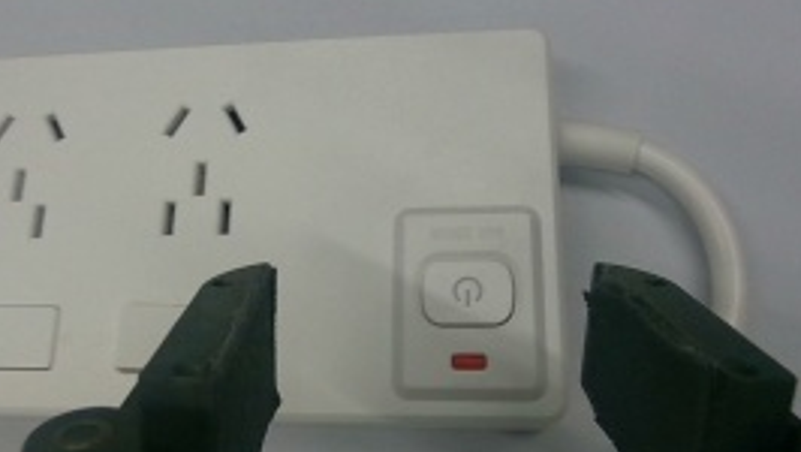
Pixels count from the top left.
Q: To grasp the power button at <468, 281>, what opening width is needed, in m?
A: 0.017 metres.
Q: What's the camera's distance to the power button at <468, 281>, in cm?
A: 12.7 centimetres.
